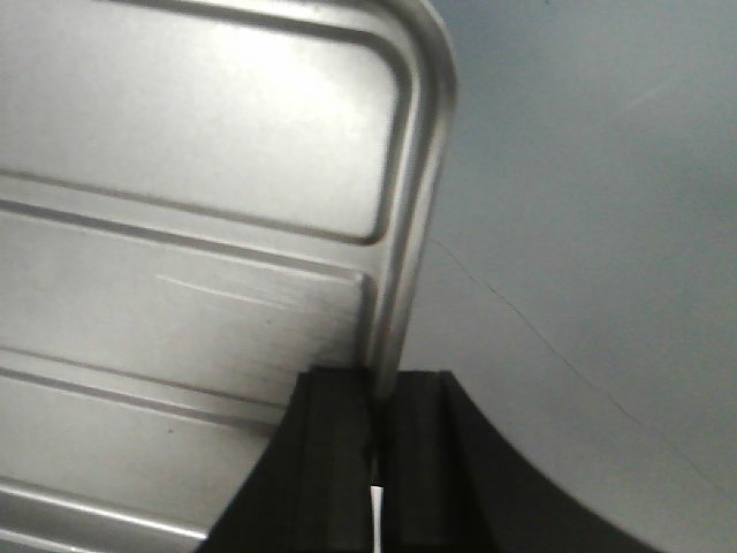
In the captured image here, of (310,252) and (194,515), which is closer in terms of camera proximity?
(310,252)

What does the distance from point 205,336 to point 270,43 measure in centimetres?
6.1

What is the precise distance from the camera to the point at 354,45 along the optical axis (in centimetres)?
9.8

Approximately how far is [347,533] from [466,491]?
0.02 metres

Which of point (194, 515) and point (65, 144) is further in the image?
point (194, 515)

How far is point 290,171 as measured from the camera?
0.11 metres

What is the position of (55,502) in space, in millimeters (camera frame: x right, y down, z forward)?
(-81, 64, 149)

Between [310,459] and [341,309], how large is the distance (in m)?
0.04

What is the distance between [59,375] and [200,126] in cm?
6.9

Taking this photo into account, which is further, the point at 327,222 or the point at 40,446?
the point at 40,446

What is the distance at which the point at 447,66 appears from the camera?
9.7cm

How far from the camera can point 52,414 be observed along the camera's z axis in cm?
13.6

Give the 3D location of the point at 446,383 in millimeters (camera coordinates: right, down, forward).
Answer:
(14, 23, 104)

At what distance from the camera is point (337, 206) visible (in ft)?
0.36

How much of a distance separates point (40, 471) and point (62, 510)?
1.3 centimetres

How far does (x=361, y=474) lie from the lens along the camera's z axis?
80mm

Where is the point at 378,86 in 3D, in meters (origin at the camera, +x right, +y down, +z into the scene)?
(0.002, -0.030, 0.101)

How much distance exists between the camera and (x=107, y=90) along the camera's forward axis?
4.21 inches

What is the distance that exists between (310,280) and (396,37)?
4.8 centimetres

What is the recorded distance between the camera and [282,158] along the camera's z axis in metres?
0.11

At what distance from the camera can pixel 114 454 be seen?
138 mm
